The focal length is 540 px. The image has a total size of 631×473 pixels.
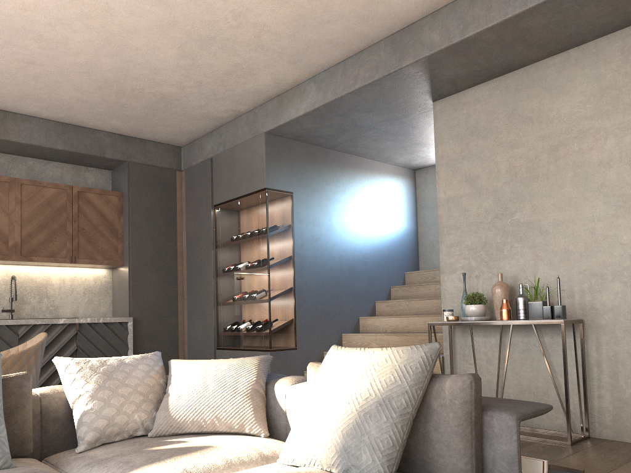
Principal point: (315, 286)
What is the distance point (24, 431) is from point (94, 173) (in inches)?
195

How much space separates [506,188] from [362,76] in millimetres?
1472

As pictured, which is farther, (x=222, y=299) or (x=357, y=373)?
(x=222, y=299)

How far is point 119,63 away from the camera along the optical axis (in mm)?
4551

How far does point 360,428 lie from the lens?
167cm

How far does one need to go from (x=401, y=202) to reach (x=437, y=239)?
646 millimetres

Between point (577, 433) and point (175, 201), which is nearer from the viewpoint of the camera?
point (577, 433)

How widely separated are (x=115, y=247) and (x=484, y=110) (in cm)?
422

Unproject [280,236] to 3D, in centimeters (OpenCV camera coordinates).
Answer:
(-35, -51, 550)

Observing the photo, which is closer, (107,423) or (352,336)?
(107,423)

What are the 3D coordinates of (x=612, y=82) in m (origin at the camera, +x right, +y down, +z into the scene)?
(2.02, -1.39, 3.70)

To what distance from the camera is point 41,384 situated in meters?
5.42

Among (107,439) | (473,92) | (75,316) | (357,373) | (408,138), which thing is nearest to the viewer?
(357,373)

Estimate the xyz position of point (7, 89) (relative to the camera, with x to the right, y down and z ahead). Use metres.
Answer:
(-2.82, -1.81, 4.99)

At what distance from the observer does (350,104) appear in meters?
4.81

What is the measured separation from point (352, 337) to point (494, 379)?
187cm

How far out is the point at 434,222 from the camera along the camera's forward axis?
22.4 ft

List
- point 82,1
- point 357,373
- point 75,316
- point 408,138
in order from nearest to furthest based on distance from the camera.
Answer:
point 357,373 → point 82,1 → point 408,138 → point 75,316

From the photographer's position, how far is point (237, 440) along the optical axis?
225cm

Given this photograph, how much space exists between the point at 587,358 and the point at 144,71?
13.8 ft

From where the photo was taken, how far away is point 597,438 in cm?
373

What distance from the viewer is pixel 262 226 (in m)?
5.47

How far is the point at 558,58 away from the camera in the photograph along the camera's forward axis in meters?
3.98
